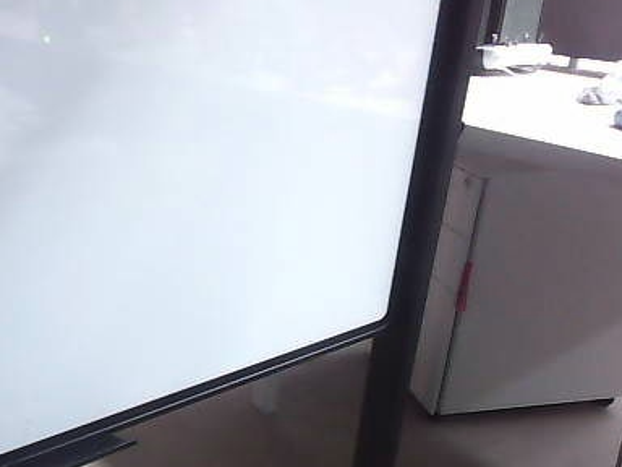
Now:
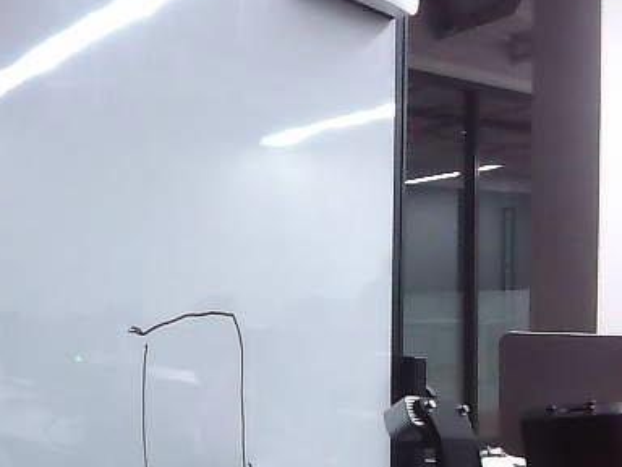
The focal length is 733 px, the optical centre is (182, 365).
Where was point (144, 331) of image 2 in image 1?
out of view
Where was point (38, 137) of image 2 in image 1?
out of view
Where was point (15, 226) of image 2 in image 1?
out of view
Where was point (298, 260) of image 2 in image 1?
out of view
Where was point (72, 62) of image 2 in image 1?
out of view
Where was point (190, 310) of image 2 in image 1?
out of view
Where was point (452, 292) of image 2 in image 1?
out of view
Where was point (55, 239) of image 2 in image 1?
out of view
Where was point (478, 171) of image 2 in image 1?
out of view
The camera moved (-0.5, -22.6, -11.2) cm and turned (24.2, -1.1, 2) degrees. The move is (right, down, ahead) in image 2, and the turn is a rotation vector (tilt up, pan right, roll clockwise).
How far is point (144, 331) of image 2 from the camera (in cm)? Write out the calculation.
In image 1: out of view, so can't triangulate
Depth ≈ 55.2 cm
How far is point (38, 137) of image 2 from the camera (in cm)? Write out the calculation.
In image 1: out of view, so can't triangulate
Depth ≈ 48.7 cm
